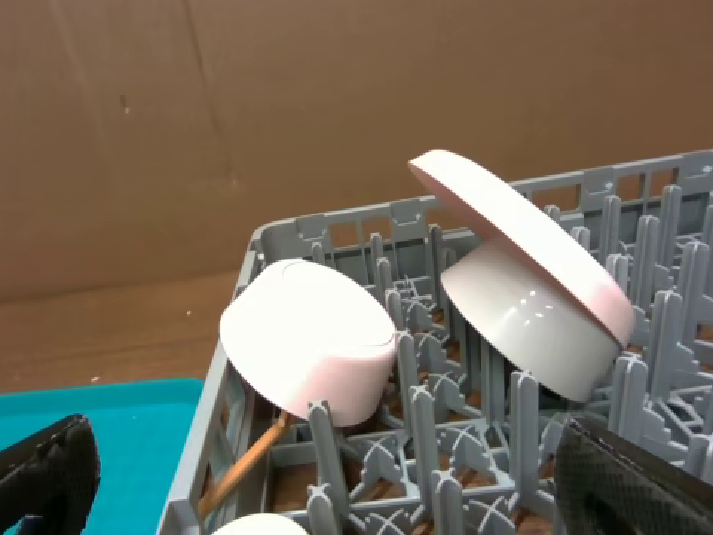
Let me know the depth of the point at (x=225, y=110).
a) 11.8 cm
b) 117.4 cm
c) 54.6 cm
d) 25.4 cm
c)
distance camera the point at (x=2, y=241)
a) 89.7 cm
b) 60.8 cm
b)
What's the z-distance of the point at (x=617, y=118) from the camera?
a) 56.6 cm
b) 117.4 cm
a)
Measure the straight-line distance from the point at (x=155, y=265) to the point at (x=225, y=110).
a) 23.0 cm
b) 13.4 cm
a)
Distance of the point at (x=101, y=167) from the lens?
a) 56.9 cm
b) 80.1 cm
a)
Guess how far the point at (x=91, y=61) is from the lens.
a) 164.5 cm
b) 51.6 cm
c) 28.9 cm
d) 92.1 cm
b)
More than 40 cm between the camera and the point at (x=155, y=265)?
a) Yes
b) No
a)
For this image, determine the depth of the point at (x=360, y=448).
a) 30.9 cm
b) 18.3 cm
a)
